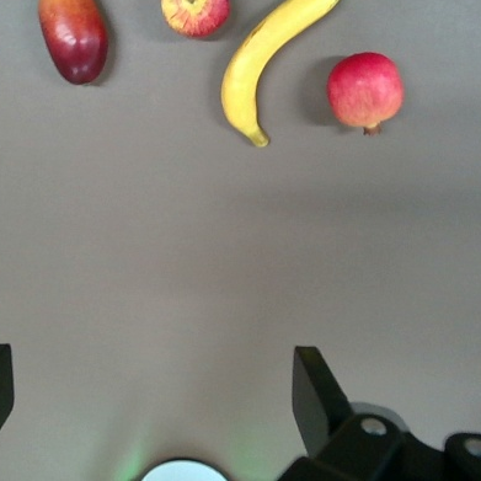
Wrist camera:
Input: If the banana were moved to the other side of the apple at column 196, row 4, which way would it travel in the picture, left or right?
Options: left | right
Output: left
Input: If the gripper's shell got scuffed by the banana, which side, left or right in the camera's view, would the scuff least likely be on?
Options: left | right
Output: left
